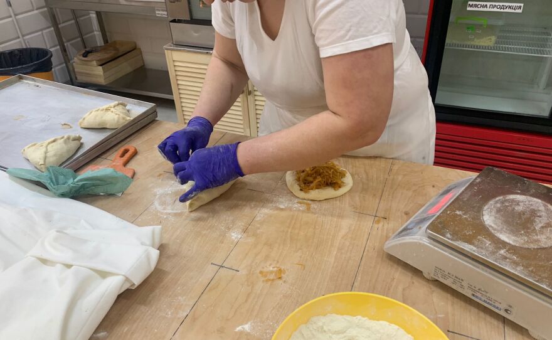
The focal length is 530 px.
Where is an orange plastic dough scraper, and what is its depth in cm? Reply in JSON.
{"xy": [118, 162], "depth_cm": 127.4}
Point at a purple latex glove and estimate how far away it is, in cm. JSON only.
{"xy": [209, 169], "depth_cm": 110.3}
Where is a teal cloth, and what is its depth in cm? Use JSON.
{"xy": [76, 181], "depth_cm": 115.2}
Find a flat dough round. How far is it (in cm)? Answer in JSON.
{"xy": [318, 192], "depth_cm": 114.4}
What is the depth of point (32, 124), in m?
1.426
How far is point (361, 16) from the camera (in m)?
0.914
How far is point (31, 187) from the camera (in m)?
1.184
